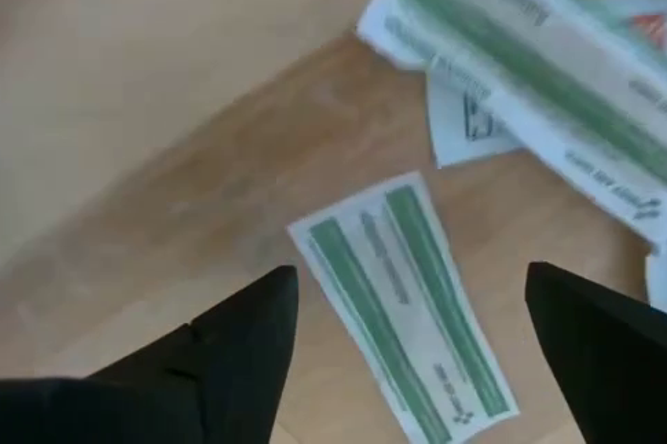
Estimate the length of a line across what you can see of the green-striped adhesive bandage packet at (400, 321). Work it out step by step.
Physical span ≈ 3.0 cm
Edges: (356, 342), (464, 292)
Span in pixels = sqrt((464 - 356)^2 + (342 - 292)^2) = 119 px
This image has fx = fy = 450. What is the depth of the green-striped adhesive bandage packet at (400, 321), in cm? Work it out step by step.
Distance = focal length * physical span / span in pixels = 450 * 3.0 / 119 = 11.3 cm
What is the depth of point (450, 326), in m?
0.11
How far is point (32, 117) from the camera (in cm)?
8.7
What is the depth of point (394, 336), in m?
0.11
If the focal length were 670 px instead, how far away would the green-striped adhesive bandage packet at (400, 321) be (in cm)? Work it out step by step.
Distance = focal length * physical span / span in pixels = 670 * 3.0 / 119 = 16.9 cm
